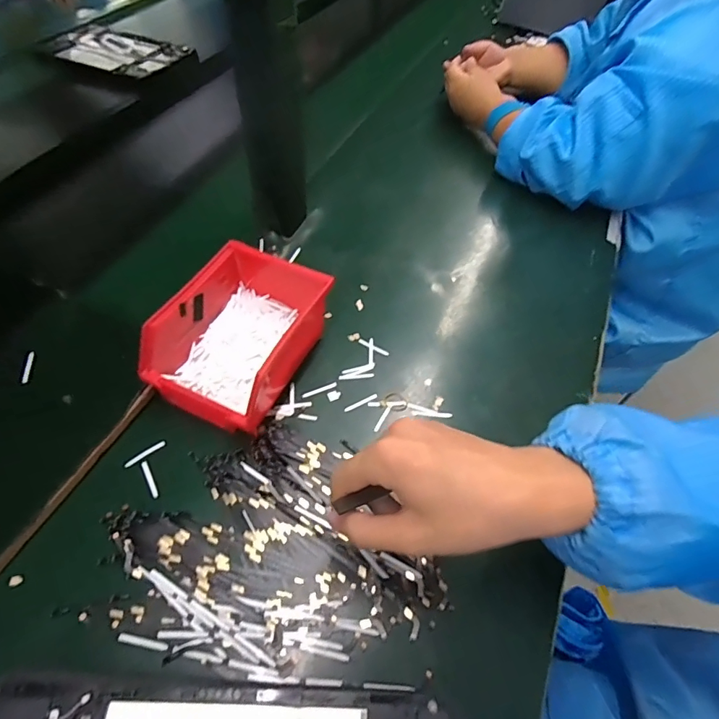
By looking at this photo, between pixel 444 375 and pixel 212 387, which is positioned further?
pixel 444 375

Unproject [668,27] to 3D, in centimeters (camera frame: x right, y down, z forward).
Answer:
(32.2, -34.6, 46.8)

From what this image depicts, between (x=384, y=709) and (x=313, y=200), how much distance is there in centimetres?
50.6

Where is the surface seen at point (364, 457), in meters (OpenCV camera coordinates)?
(0.003, 0.052, 0.238)

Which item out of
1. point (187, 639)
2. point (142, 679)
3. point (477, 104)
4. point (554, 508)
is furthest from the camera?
point (477, 104)

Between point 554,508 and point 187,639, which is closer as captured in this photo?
point 554,508

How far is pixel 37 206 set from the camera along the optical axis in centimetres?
63.9

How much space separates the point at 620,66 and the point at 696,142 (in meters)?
0.117

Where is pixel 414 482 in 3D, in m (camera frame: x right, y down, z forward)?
(0.028, 0.062, 0.226)

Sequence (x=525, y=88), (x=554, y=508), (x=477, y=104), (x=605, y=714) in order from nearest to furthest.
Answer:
(x=554, y=508) → (x=605, y=714) → (x=477, y=104) → (x=525, y=88)

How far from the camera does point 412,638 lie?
29.3 centimetres

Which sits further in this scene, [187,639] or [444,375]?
[444,375]

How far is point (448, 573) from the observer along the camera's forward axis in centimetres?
31.5

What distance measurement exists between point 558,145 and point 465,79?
0.201m

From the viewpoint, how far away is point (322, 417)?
38.5cm

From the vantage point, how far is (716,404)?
1.500 m

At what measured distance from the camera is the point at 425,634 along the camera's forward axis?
0.296 meters

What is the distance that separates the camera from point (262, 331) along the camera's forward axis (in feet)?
1.330

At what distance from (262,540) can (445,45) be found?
102.5 cm

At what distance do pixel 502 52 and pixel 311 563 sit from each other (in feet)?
2.622

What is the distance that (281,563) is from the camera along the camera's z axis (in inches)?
12.47

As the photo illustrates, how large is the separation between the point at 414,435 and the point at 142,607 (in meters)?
0.220

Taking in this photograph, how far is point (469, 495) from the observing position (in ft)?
0.733
